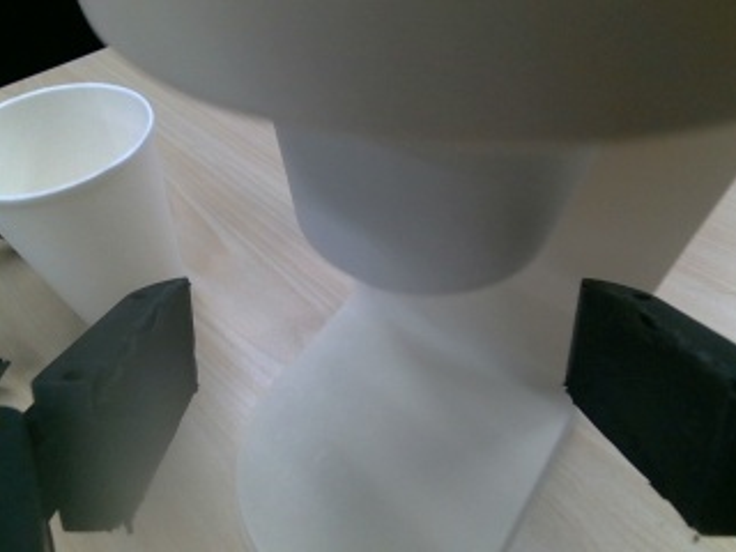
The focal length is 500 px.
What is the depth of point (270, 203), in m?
0.297
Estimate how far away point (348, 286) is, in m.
0.251
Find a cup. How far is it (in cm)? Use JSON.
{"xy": [49, 162], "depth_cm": 22.3}
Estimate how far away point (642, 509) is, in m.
0.177
